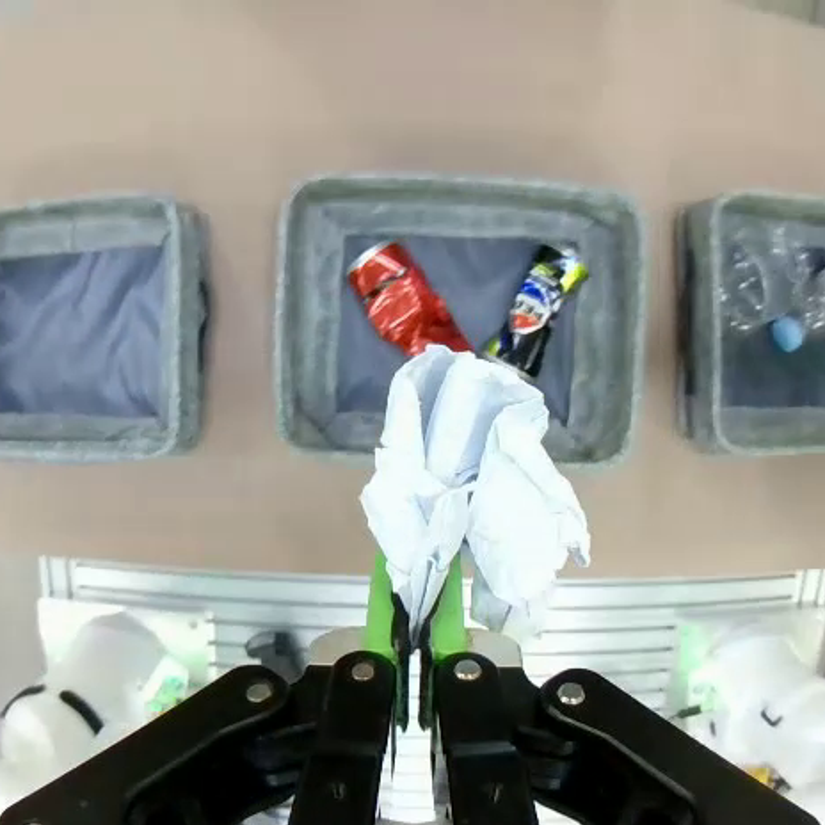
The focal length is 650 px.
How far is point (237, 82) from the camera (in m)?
0.54
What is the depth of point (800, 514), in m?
0.57
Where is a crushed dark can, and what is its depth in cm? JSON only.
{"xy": [559, 267], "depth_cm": 49.9}
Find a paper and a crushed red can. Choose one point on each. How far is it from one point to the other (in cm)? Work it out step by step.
Paper: at (464, 470), depth ≈ 13.9 cm
Crushed red can: at (408, 315), depth ≈ 51.7 cm
Offset across the image ≈ 10.4 cm
Depth offset = 51.7 - 13.9 = 37.8 cm
Straight-line distance = √(offset across the image² + depth offset²) = √(10.4² + 37.8²) = 39.2 cm
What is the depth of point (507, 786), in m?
0.09
